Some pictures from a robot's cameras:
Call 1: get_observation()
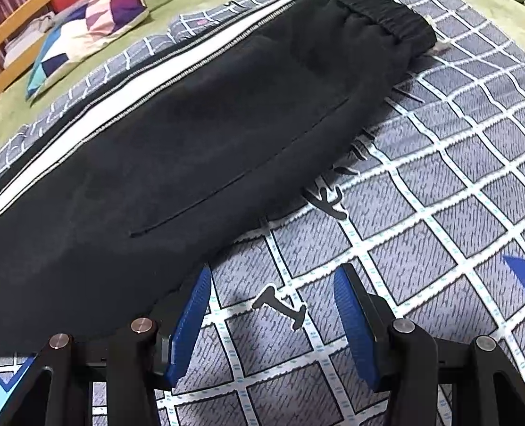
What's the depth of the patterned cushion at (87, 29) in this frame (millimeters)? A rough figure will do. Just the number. 488
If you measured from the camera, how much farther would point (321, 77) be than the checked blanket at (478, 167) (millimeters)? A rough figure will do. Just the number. 51
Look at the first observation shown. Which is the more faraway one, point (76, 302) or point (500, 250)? point (76, 302)
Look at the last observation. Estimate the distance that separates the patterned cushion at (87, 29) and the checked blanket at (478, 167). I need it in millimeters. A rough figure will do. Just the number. 759
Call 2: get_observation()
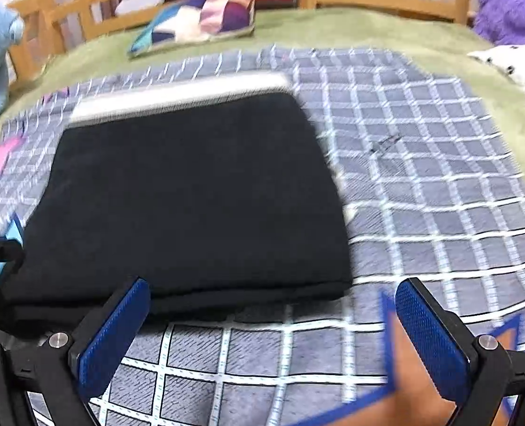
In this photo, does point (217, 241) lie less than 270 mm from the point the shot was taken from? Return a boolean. True
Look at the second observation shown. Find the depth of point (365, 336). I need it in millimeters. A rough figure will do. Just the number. 174
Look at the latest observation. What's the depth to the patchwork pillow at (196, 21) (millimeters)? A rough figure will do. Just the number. 671
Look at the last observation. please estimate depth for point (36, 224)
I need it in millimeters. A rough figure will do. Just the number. 217
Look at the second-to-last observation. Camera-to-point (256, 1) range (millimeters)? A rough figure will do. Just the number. 393
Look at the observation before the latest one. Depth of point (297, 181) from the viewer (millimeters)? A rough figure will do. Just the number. 160
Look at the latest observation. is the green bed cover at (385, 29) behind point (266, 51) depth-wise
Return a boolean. True
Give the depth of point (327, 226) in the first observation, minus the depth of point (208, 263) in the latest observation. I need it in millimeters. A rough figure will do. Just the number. -29
